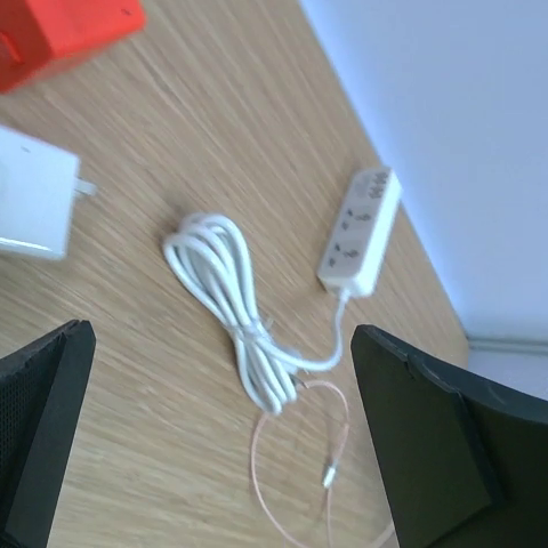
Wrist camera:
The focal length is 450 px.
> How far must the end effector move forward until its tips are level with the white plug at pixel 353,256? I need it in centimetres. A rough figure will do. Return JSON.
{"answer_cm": 21}
